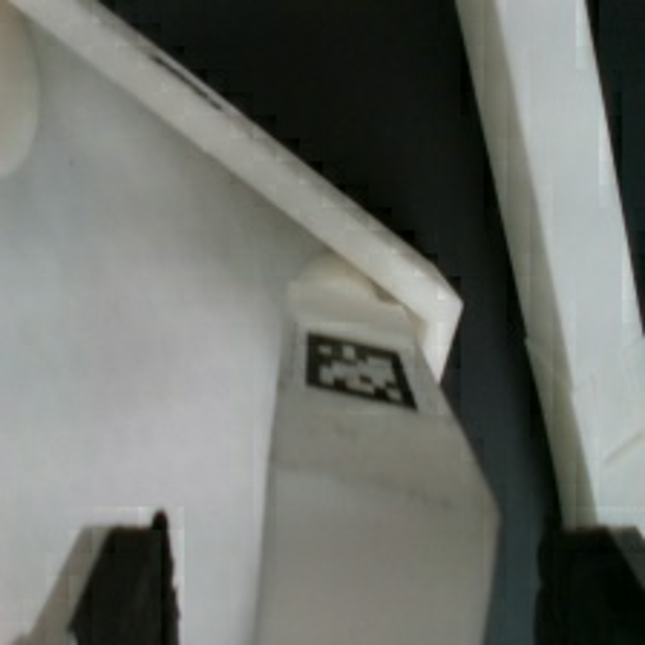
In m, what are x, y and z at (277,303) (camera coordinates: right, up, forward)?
(-0.016, 0.003, 0.150)

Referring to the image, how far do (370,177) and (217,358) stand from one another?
6.1 cm

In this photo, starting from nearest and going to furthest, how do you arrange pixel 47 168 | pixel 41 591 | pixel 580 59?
pixel 580 59 → pixel 47 168 → pixel 41 591

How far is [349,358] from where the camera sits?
0.283 ft

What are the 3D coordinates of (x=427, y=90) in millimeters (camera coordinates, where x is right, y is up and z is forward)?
(32, 40, 144)

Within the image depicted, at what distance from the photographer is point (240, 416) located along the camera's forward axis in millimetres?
155

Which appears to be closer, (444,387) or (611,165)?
(611,165)

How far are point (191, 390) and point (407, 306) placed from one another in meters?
0.075

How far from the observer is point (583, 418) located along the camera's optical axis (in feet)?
0.424

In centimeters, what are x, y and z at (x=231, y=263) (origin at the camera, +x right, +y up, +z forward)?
(-3.1, 1.0, 14.7)

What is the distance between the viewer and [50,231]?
0.474 ft

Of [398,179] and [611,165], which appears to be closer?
[611,165]

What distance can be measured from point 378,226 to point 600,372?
6.7cm

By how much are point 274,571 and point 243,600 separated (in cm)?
11.3

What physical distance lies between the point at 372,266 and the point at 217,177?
2.13 inches

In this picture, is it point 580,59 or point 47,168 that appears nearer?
point 580,59

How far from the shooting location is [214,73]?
0.141 m

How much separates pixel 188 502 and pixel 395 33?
0.112m

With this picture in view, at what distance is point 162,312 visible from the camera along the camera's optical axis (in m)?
0.149

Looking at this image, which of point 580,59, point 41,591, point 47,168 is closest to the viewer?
point 580,59

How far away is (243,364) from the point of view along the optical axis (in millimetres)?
152

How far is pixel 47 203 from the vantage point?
0.470ft

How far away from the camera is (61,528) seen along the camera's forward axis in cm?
15.9
